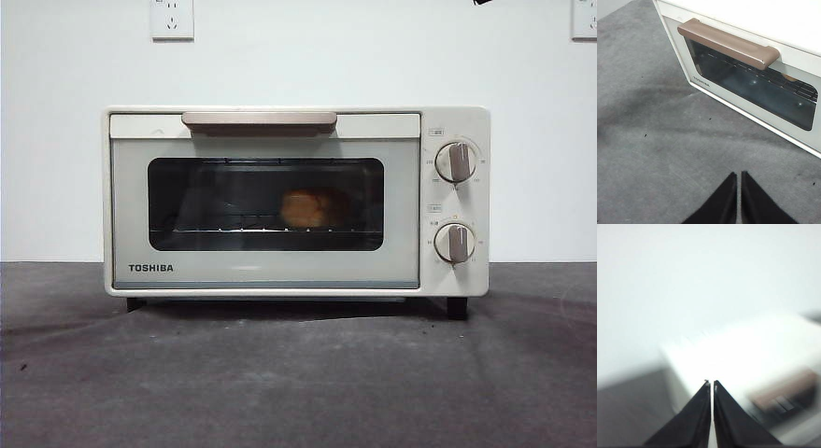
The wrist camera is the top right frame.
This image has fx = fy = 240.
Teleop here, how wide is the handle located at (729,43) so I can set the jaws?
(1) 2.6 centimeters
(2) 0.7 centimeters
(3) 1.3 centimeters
(1)

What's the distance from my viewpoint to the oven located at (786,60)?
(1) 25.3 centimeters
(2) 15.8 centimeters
(1)

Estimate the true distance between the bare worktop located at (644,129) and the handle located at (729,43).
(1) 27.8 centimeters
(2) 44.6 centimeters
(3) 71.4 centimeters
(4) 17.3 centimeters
(1)

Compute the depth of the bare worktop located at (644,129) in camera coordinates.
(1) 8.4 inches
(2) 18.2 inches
(2)

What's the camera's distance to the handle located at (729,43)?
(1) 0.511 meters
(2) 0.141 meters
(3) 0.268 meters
(3)

